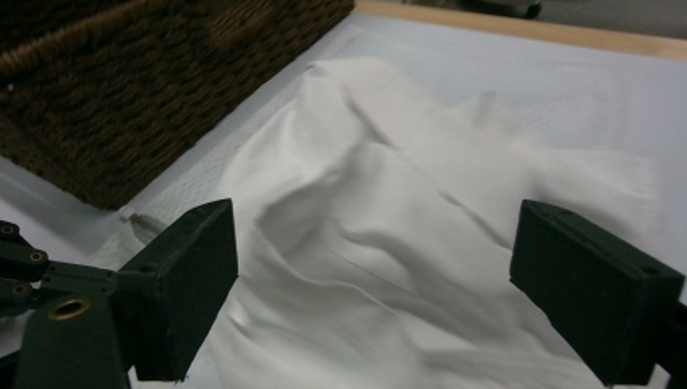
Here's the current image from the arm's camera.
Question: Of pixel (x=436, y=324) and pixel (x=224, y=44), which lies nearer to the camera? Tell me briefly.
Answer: Pixel (x=436, y=324), I think.

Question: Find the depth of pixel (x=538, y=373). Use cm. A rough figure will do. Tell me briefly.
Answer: Roughly 17 cm.

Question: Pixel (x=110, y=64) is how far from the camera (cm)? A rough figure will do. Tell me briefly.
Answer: I'd say 22 cm.

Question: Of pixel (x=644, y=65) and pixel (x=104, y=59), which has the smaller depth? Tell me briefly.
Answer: Pixel (x=104, y=59).

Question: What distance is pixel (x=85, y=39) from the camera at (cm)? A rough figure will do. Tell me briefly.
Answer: Approximately 21 cm.

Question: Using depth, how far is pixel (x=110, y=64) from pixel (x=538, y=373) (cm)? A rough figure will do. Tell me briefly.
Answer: It comes to 30 cm.

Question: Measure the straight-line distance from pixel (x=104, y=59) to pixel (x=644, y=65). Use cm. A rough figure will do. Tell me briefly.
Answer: About 43 cm apart.

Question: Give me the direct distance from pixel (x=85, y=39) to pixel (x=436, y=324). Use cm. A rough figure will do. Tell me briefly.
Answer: Roughly 26 cm in a straight line.

